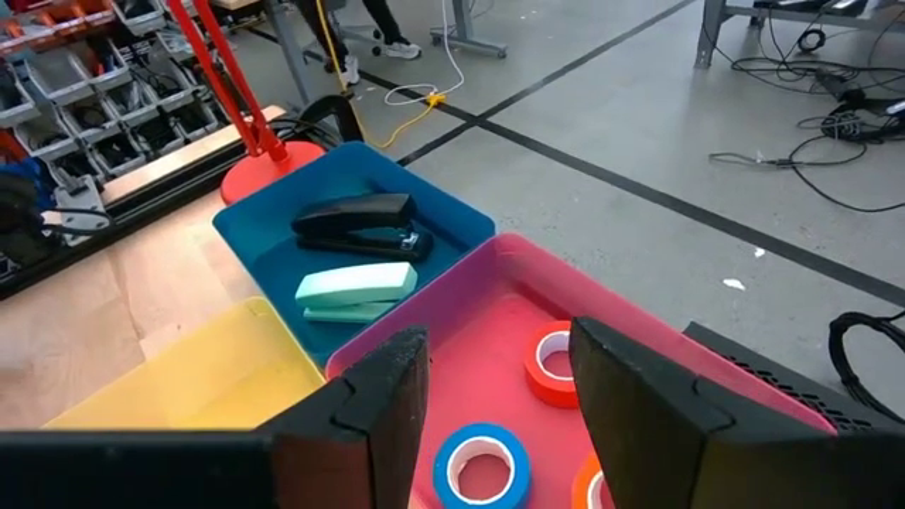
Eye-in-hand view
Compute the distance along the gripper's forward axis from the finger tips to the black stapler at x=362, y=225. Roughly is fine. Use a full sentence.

Moving straight along its axis, the tool tip reaches the level of the black stapler at x=362, y=225 after 343 mm.

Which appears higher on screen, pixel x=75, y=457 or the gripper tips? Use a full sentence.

In the picture, the gripper tips appear higher than pixel x=75, y=457.

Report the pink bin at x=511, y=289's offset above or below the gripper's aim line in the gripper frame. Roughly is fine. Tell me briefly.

Go 115 mm down.

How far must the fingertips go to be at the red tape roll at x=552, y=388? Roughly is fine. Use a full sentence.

Measured at the fingertips, my distance to the red tape roll at x=552, y=388 is 231 mm.

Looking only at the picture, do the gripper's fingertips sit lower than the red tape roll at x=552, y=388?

No.

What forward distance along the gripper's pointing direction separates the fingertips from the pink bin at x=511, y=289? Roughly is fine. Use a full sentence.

The forward offset of the pink bin from the gripper's fingertips along the tool axis is 281 mm.

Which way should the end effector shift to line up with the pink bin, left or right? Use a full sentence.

The side of the gripper that the pink bin is on is the right.

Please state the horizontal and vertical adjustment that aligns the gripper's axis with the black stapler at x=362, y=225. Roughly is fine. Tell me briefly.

Go 102 mm left and 74 mm down.

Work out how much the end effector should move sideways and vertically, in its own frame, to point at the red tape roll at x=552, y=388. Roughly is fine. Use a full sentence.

It's 58 mm right and 141 mm down in the gripper's frame.

